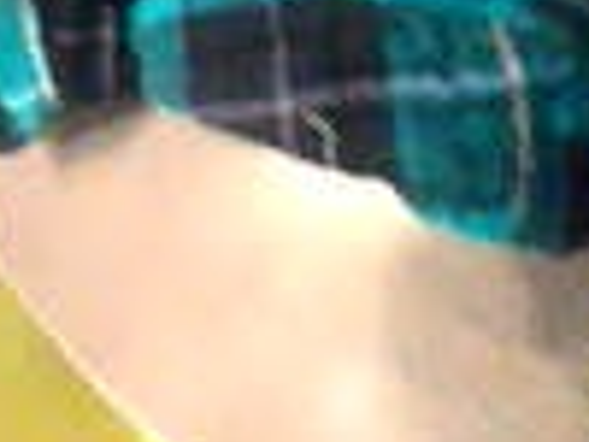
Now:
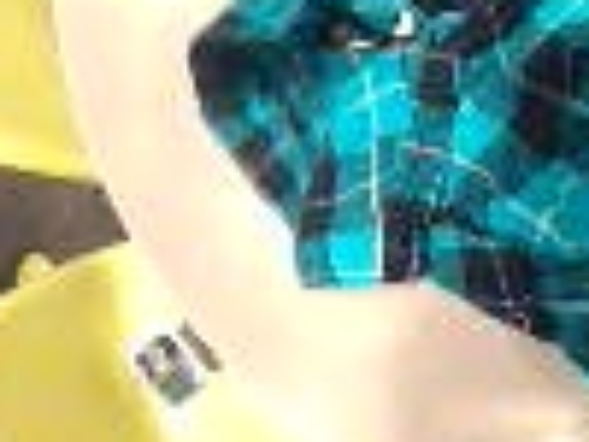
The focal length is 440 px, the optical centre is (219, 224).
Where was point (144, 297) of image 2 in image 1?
hidden
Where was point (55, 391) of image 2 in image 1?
[9, 380]
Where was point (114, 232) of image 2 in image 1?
hidden
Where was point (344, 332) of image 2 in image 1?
[103, 233]
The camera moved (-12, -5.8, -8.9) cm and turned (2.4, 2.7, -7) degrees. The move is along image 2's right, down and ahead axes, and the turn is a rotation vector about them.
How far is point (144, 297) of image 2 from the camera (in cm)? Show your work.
In image 1: hidden, so can't triangulate
Depth ~ 80.7 cm
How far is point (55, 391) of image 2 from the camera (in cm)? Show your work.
In image 1: (9, 380)
Lens distortion: too large to triangulate
Depth ~ 73.0 cm
